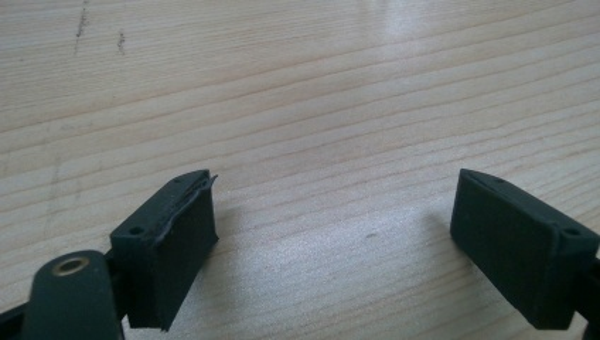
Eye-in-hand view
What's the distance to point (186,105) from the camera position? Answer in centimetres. 12.8 centimetres, roughly.
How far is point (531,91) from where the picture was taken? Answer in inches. Depth: 5.1 inches.
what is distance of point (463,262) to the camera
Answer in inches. It's about 3.9 inches away.
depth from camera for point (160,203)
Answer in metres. The camera is 0.070 metres from point (160,203).
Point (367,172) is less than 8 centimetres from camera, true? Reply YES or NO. NO.
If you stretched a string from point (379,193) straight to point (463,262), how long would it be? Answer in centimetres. Roughly 3.4 centimetres.
